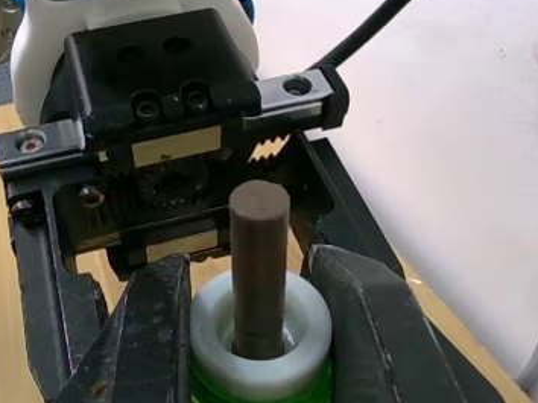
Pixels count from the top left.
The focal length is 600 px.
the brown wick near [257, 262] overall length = 25 mm
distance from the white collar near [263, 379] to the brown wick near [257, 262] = 16 mm
